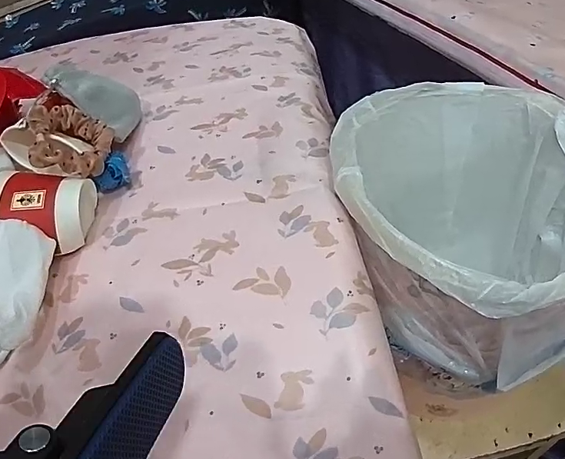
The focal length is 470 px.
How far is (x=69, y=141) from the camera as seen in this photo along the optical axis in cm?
34.1

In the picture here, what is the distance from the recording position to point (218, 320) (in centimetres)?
27.5

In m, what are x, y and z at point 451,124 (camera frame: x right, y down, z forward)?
(0.163, -0.103, 0.437)

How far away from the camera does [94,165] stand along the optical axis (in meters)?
0.329

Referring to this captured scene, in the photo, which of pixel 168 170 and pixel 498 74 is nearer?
pixel 168 170

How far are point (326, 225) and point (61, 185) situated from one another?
188 mm

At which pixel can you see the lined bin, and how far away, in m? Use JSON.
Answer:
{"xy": [493, 211], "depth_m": 0.482}

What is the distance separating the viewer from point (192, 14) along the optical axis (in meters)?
0.851

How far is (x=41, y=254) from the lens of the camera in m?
0.284

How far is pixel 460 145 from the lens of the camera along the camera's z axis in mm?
451

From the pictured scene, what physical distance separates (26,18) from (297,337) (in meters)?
0.912

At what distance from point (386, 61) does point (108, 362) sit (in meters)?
0.751

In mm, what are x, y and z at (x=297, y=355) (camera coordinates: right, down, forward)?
(6, 68, 254)

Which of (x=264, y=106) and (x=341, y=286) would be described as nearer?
(x=341, y=286)

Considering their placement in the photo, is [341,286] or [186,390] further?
[341,286]

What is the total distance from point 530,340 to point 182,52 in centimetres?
48.0

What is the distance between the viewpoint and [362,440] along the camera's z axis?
216 mm

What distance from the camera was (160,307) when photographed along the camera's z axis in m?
0.283
